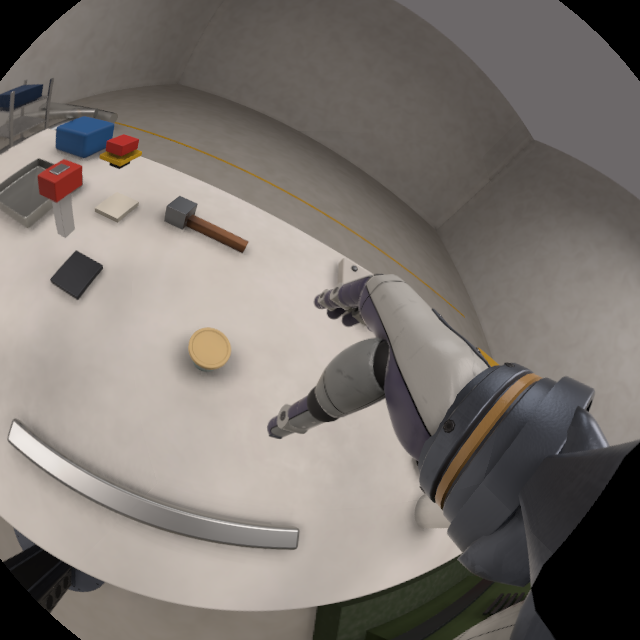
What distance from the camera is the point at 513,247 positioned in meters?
4.35

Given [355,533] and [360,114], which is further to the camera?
[360,114]

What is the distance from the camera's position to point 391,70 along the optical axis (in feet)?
12.02

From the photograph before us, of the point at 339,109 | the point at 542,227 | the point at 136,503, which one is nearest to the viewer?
the point at 136,503

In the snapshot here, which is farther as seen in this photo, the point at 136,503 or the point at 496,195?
the point at 496,195

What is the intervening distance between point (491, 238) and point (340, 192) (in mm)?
4449

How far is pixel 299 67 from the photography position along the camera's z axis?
3.84m

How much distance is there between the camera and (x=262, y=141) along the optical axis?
3.44 m

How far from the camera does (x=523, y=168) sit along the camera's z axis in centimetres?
429.3

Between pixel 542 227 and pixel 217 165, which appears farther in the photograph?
pixel 542 227

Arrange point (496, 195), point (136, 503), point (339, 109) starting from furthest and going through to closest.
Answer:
point (496, 195) → point (339, 109) → point (136, 503)

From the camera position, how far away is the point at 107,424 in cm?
23.7

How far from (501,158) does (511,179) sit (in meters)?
0.91

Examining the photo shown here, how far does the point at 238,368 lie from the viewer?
42.0cm

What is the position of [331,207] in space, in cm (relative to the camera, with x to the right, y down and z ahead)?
(16.4, -160.4, 317.5)

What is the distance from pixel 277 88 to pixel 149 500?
7861 millimetres

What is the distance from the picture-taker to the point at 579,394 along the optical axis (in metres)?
0.03

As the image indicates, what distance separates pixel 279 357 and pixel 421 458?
0.43 meters

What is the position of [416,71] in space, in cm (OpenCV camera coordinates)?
(256.1, -659.6, 353.1)

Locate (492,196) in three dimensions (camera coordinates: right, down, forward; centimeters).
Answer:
(526.3, -376.8, 533.2)

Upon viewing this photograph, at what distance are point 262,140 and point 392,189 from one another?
460.5cm

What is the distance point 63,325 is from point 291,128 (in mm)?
7310

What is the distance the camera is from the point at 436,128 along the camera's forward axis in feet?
15.62
